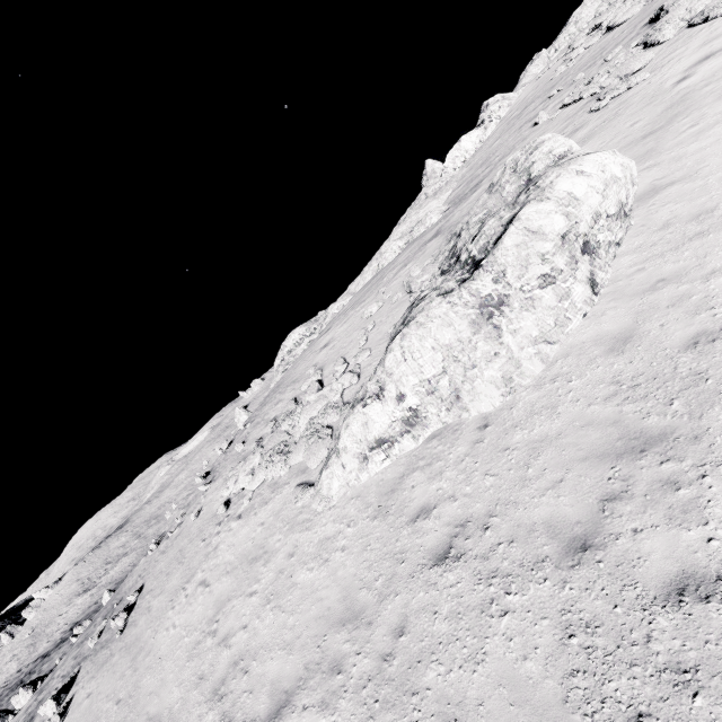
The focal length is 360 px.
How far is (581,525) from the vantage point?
203 inches

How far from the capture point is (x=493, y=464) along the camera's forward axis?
7051 millimetres

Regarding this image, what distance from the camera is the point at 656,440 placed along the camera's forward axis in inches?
210

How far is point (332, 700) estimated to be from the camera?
5.71 meters

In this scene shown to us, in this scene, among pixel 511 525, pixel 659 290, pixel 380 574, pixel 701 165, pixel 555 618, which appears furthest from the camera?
pixel 701 165

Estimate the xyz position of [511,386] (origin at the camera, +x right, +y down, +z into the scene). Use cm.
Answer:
(336, 57, 806)

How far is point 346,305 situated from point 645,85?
17.4m

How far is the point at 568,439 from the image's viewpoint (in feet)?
20.8

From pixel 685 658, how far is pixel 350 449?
23.0ft

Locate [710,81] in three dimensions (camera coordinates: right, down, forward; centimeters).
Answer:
(1139, -911, 1178)

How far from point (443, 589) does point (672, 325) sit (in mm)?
6237

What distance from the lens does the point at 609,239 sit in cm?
876

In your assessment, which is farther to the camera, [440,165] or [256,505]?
[440,165]

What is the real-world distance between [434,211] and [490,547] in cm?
1971

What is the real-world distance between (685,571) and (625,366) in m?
3.68

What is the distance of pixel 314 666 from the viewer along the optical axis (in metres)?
6.40

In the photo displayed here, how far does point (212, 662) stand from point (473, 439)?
788 centimetres

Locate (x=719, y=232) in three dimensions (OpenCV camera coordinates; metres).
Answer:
(7.42, -2.65, 7.48)

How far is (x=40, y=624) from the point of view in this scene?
2403 inches

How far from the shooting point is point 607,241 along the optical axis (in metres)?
8.72

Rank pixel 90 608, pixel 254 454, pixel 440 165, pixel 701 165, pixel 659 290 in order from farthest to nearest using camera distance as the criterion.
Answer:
1. pixel 90 608
2. pixel 440 165
3. pixel 254 454
4. pixel 701 165
5. pixel 659 290

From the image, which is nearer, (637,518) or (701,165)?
(637,518)

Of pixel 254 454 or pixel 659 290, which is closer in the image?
pixel 659 290
